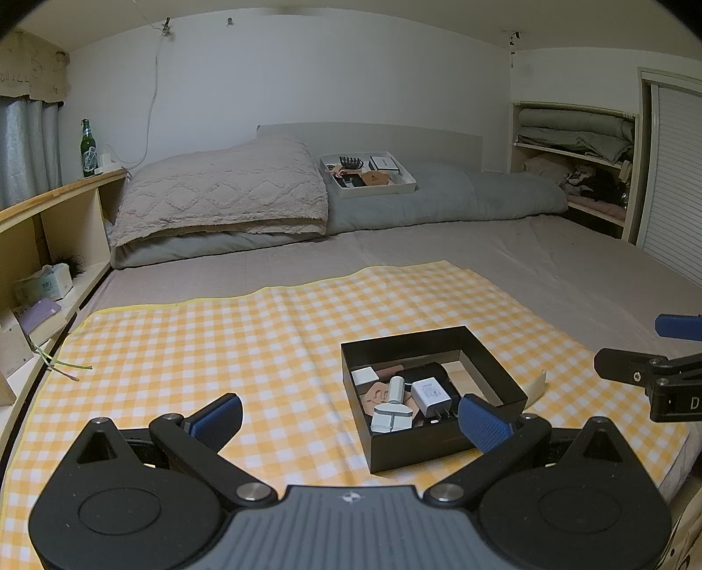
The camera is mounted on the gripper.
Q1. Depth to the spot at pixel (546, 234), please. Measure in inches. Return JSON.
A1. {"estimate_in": 43.3}

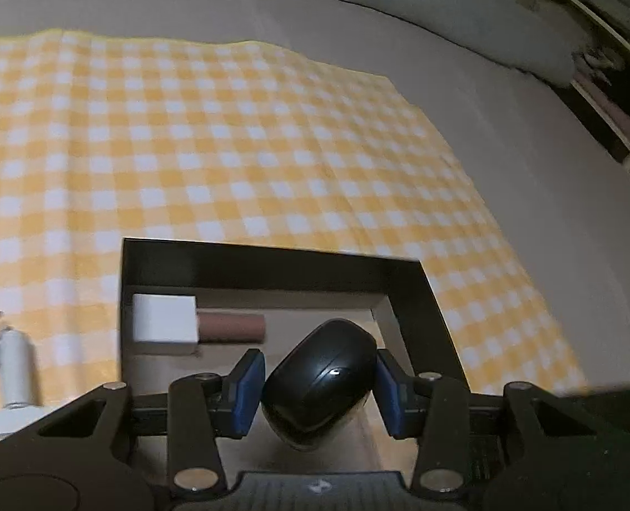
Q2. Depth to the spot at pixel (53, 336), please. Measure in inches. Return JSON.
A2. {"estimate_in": 8.2}

